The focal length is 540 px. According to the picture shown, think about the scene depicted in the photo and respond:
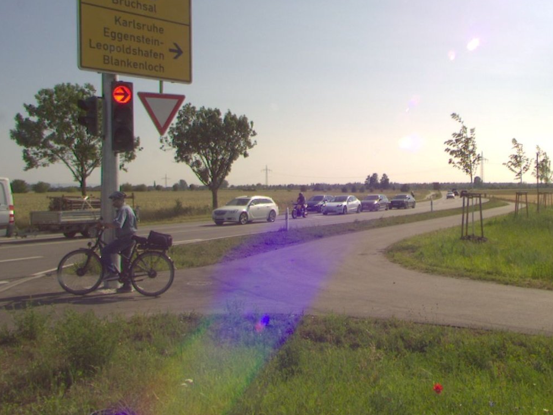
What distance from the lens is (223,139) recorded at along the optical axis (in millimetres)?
48022

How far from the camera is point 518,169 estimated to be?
31.7 m

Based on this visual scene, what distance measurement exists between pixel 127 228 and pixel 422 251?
9.15 metres

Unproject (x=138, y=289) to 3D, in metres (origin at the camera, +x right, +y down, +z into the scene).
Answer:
(-2.19, 1.25, 8.97)

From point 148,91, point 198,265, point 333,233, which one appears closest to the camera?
point 148,91

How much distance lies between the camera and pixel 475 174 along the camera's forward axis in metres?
20.6

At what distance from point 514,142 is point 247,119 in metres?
25.8

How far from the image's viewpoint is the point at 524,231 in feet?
80.3

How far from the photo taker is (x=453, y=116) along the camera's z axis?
20858 millimetres

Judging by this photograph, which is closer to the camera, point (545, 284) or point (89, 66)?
point (89, 66)

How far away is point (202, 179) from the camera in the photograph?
51.8 m

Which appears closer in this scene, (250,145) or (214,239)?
(214,239)

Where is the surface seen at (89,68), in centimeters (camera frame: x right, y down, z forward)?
(-302, -219, 915)

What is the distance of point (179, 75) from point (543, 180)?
139 ft

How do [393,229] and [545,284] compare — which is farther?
[393,229]

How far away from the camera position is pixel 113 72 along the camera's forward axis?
30.7ft

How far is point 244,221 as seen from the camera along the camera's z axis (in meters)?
29.8

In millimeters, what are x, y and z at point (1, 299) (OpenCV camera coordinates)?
(-4033, 1306, 8499)

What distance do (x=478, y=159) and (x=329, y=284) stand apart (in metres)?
12.4

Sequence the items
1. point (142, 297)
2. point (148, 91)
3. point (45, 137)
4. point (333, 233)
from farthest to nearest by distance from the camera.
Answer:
point (45, 137) > point (333, 233) > point (148, 91) > point (142, 297)

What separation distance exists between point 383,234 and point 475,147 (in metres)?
5.55

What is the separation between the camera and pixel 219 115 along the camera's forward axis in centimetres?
4923

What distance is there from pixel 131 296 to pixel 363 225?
771 inches
